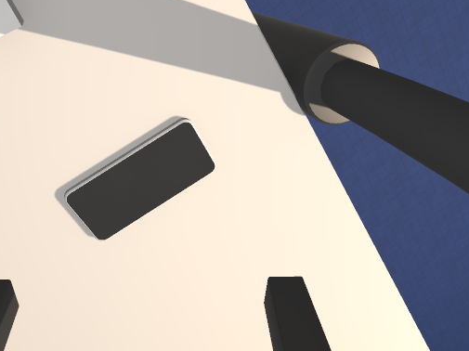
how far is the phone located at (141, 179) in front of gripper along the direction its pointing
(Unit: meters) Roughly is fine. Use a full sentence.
Projected onto the approach axis, the distance from the fingertips to the phone located at (141, 179) comes to 0.26 meters.
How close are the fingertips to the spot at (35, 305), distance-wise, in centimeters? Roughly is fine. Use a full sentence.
From the end effector fingertips to the spot at (35, 305) it is 40 centimeters.
